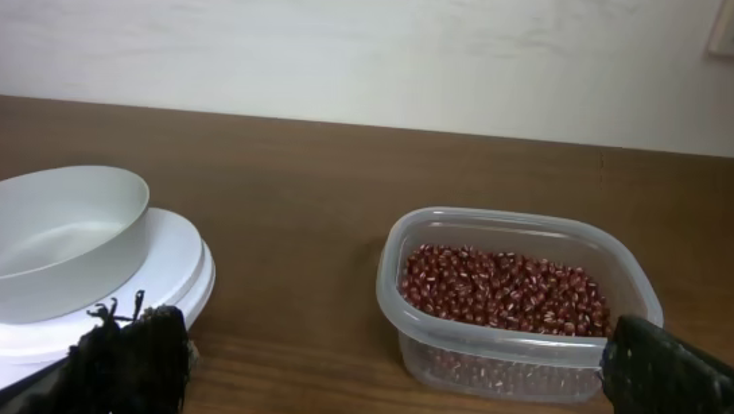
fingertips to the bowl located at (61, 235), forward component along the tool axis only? 19.4 cm along the approach axis.
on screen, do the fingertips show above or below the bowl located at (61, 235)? In the image, the fingertips are below the bowl located at (61, 235).
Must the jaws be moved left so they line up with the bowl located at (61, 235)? yes
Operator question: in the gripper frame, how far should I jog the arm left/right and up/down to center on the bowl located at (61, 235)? Shift 25.0 cm left and 10.1 cm down.
